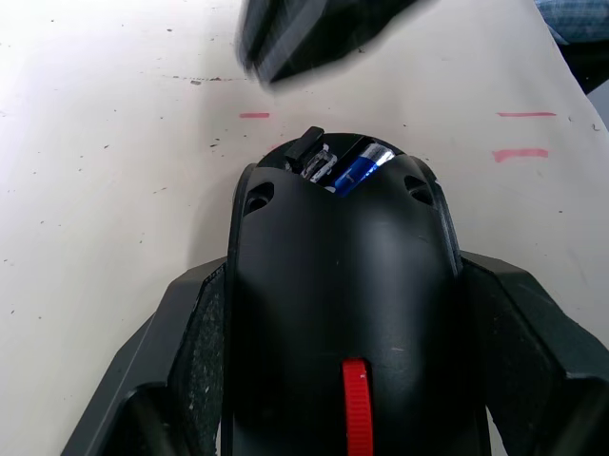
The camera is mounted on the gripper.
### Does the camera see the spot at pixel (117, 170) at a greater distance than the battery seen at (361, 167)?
yes

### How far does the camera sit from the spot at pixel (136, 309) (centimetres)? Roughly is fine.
11 cm

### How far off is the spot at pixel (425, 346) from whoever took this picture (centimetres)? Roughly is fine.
8 cm

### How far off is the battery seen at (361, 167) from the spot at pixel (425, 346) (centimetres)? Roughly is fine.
5 cm

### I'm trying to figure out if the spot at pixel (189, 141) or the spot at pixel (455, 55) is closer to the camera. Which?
the spot at pixel (189, 141)

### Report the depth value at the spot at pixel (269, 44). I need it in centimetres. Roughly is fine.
9 cm

